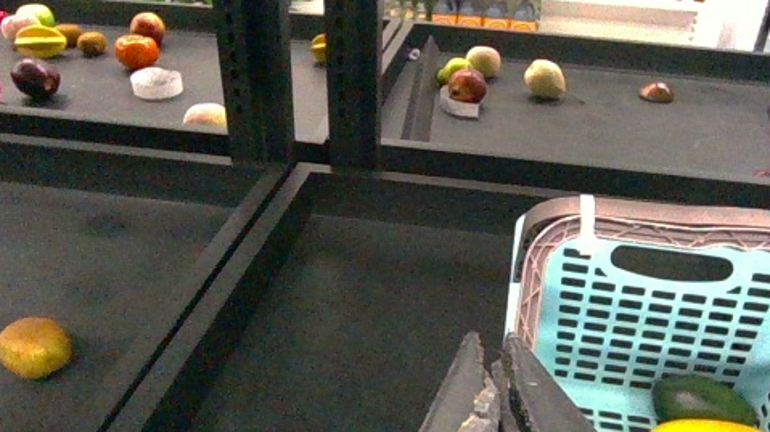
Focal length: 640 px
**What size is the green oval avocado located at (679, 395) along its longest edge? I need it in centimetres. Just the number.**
8.0

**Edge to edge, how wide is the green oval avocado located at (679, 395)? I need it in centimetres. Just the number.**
3.7

